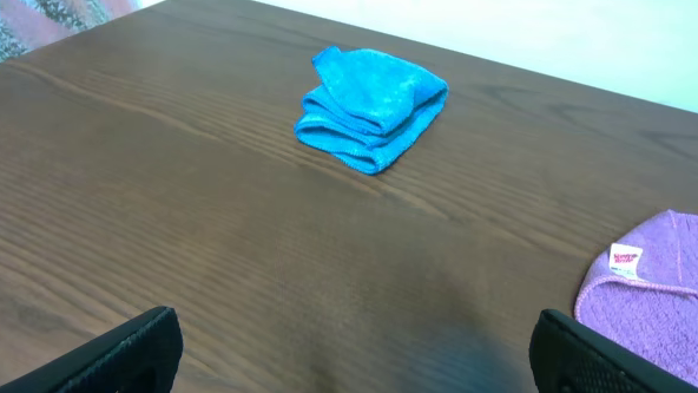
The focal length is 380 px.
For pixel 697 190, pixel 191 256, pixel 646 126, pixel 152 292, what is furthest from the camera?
pixel 646 126

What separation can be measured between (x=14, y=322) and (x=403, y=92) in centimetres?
34.9

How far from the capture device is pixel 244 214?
1.006 ft

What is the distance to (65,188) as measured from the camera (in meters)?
0.31

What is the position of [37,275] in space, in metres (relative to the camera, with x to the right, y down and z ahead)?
(-0.207, 0.052, 0.253)

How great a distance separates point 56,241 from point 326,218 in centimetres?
19.5

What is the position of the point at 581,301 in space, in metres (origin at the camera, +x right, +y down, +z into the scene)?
(0.166, 0.075, 0.270)

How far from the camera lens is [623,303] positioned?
27.5cm

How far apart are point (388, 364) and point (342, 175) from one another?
0.567 feet

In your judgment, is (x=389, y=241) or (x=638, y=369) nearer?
(x=638, y=369)

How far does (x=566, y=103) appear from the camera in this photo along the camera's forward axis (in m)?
0.49

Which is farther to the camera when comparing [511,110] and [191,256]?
[511,110]

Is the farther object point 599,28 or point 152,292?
point 599,28

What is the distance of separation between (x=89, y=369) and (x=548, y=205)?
0.36m

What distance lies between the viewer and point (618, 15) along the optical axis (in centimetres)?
47.3

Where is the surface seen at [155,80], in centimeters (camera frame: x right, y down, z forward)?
(-22.4, -13.4, 44.1)

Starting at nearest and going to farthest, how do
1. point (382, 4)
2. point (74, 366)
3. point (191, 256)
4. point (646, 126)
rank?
1. point (74, 366)
2. point (191, 256)
3. point (646, 126)
4. point (382, 4)

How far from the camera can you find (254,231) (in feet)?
0.97

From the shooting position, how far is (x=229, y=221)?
30.0 centimetres

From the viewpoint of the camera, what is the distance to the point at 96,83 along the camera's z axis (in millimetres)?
428

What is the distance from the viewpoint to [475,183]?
35.9cm

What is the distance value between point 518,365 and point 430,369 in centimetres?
5.6

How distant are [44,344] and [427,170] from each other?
1.018 feet
